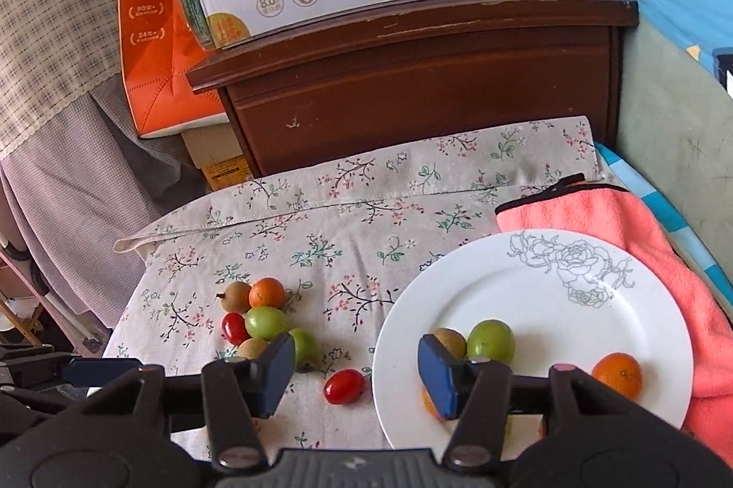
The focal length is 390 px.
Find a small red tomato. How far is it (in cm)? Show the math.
Pixel: (346, 384)
Opposite edges: (324, 386), (364, 386)
Apparent size = 364 - 324 = 40 px
Physical size: about 2.5 cm
Depth = focal length * physical size / apparent size = 390 * 2.5 / 40 = 24.4 cm
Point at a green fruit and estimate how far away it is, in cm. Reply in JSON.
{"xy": [492, 338], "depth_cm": 21.1}
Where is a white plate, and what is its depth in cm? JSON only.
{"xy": [574, 298], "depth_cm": 23.6}
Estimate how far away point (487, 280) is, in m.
0.271
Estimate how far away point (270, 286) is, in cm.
30.7
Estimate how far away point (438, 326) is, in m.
0.257
